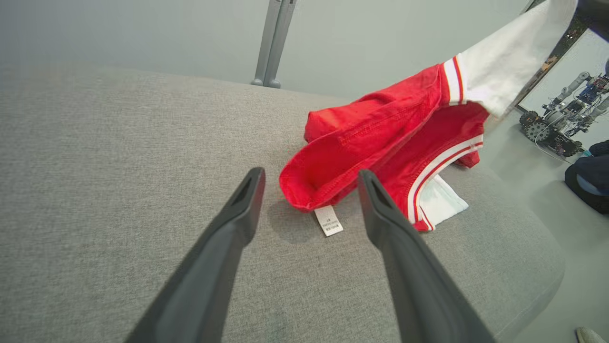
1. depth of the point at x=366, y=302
8 in
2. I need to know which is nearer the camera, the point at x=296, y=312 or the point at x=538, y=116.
The point at x=296, y=312
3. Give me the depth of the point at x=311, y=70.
29 in
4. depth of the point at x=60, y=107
9 in
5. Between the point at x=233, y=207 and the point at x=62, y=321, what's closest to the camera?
The point at x=233, y=207
